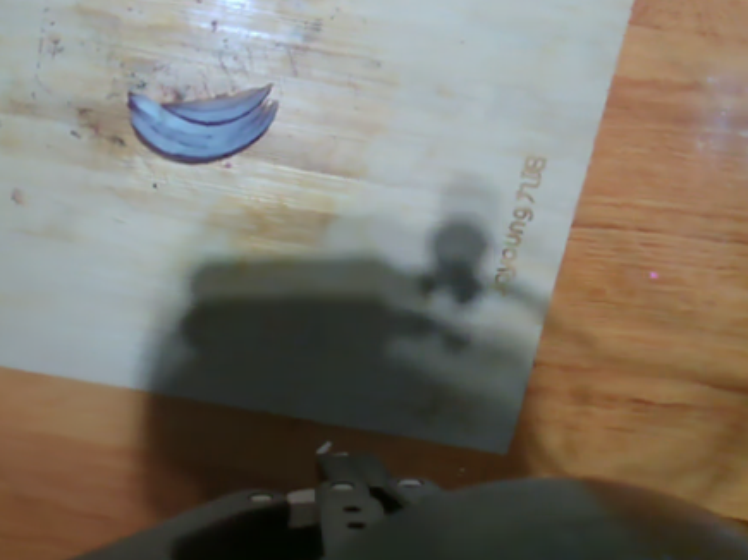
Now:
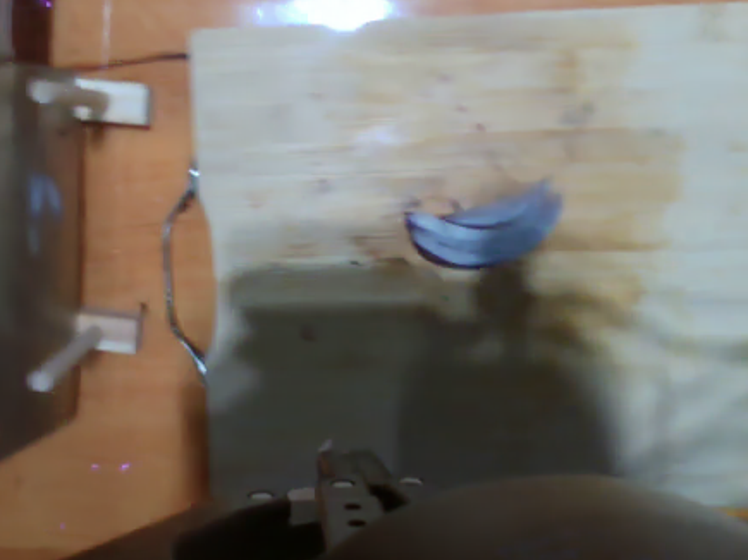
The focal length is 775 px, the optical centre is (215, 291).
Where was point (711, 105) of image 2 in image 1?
[426, 47]
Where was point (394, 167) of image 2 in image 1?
[126, 44]
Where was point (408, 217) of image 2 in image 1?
[131, 97]
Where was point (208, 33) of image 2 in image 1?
out of view
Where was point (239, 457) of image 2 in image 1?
out of view
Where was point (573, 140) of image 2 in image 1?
[296, 54]
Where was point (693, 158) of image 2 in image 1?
[402, 96]
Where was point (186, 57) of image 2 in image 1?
out of view
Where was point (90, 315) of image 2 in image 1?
out of view
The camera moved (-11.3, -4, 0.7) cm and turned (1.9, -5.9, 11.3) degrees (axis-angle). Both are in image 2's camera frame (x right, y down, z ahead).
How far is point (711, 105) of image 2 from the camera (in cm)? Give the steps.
In image 1: (426, 47)
Lens distortion: small
Without the rotation = (426, 47) rotated by (-1.9, 5.9, -11.3) degrees = (460, 23)
Disparity in x = 460 - 711 = -251 px
Pixels from centre = 460 - 215 = 245 px
Depth = (focal length * move right - pixels from centre * move ahead) / disparity = (775 * (-11.3) - 245 * 0.7) / (-251) = (-8757.5 - 171.5) / (-251) = -8929 / (-251) = 35.6 cm
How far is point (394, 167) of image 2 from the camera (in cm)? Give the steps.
In image 1: (126, 44)
Lens distortion: small
Without the rotation = (126, 44) rotated by (-1.9, 5.9, -11.3) degrees = (163, 88)
Disparity in x = 163 - 394 = -231 px
Pixels from centre = 163 - 215 = -52 px
Depth = (focal length * move right - pixels from centre * move ahead) / disparity = (775 * (-11.3) - (-52) * 0.7) / (-231) = (-8757.5 - (-36.4)) / (-231) = -8721.1 / (-231) = 37.8 cm
